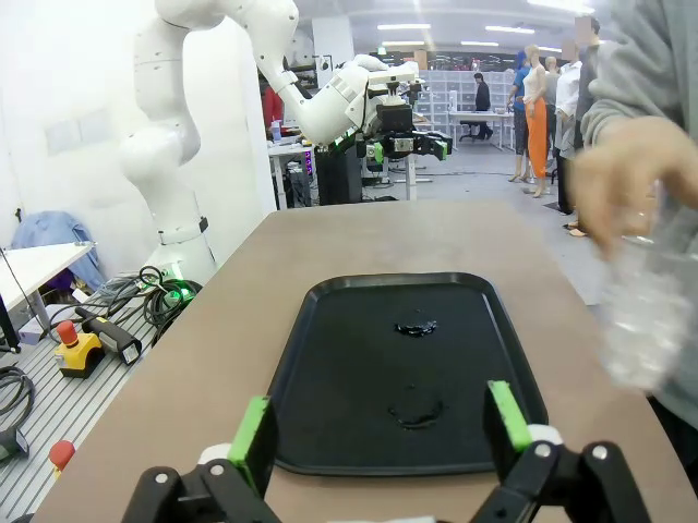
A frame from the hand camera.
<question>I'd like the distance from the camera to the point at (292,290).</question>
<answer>about 59.0 cm</answer>
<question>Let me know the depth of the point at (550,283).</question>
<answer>about 53.5 cm</answer>
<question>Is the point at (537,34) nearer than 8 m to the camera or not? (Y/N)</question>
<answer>Y</answer>
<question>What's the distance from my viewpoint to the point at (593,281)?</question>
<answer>about 208.4 cm</answer>
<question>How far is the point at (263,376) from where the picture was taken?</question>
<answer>about 42.1 cm</answer>
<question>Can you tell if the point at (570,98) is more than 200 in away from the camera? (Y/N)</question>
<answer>N</answer>
